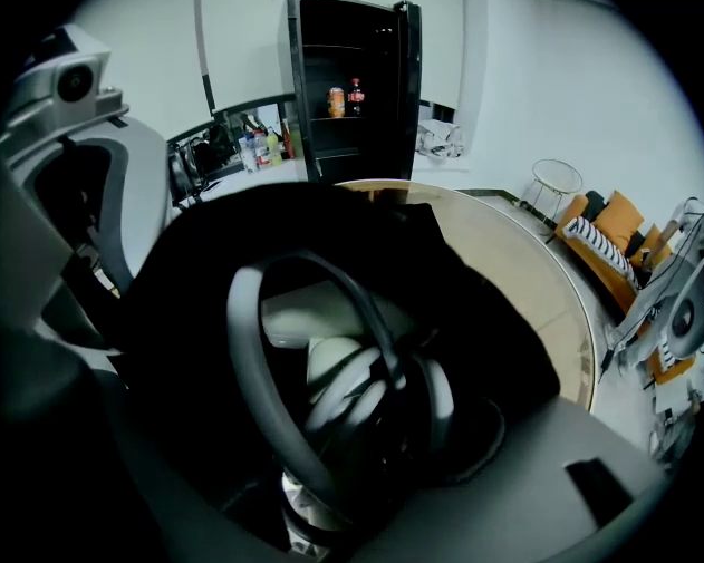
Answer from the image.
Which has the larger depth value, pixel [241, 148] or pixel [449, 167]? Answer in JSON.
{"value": "pixel [449, 167]"}
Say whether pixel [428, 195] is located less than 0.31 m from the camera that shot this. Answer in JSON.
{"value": false}
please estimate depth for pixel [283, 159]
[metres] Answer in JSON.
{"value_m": 0.881}
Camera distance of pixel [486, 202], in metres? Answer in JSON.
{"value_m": 1.408}
